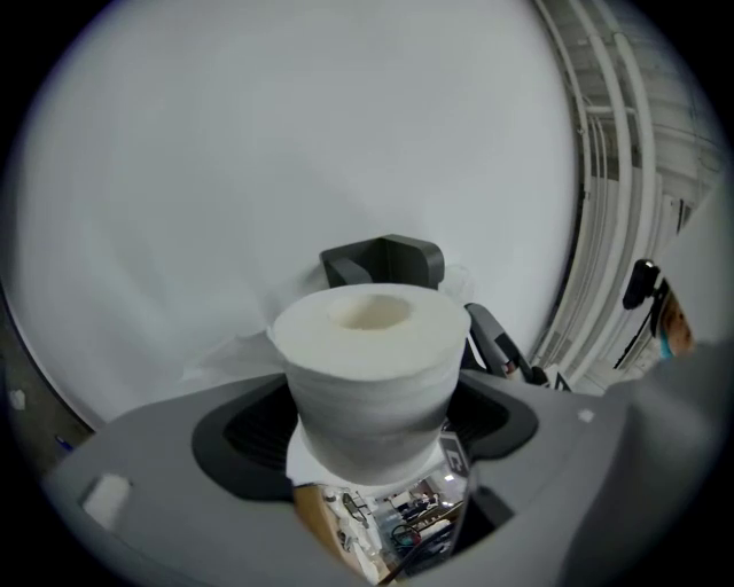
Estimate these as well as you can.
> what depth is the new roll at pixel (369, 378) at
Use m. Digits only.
0.050
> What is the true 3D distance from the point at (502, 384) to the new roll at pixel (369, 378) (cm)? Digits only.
6.3
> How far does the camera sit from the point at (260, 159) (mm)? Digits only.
132
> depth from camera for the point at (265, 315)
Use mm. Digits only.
198
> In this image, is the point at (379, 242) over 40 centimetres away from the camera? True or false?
false
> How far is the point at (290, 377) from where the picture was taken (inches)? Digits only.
2.5
